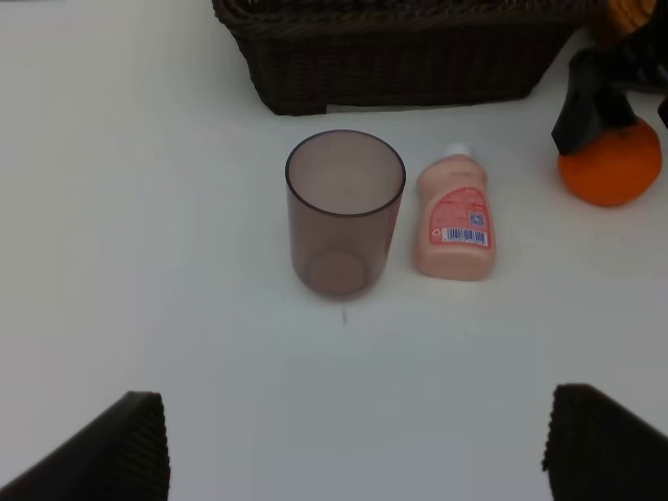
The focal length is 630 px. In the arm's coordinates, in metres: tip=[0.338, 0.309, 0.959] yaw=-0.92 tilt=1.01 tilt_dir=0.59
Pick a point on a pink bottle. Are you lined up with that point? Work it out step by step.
Pink bottle: pixel (455, 249)
Where the gripper would land, going straight down: below the picture
Offset right in the picture ~ 0.095 m
Offset up in the picture ~ 0.191 m
Picture right, in the arm's axes = (cos(yaw), sin(yaw)) = (cos(-0.92), sin(-0.92)) = (0.606, -0.796)
Picture up, in the arm's axes = (-sin(yaw), cos(yaw)) = (0.796, 0.606)
Move = offset right * picture right + offset up * picture up = 0.095 * (0.606, -0.796) + 0.191 * (0.796, 0.606) = (0.210, 0.040) m
Target = tip + move = (0.338, 0.309) + (0.210, 0.040) = (0.548, 0.349) m
Distance to move = sqrt(0.210**2 + 0.040**2) = 0.214 m
Lined up (within 0.02 m)? 0.214 >= 0.02, so no
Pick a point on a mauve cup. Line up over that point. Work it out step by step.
Mauve cup: pixel (344, 174)
Where the gripper would land, going straight down: below the picture
Offset right in the picture ~ 0.017 m
Offset up in the picture ~ 0.206 m
Picture right, in the arm's axes = (cos(yaw), sin(yaw)) = (cos(-0.92), sin(-0.92)) = (0.606, -0.796)
Picture up, in the arm's axes = (-sin(yaw), cos(yaw)) = (0.796, 0.606)
Move = offset right * picture right + offset up * picture up = 0.017 * (0.606, -0.796) + 0.206 * (0.796, 0.606) = (0.174, 0.111) m
Target = tip + move = (0.338, 0.309) + (0.174, 0.111) = (0.512, 0.420) m
Distance to move = sqrt(0.174**2 + 0.111**2) = 0.206 m
Lined up before moving (within 0.02 m)? 0.206 >= 0.02, so no
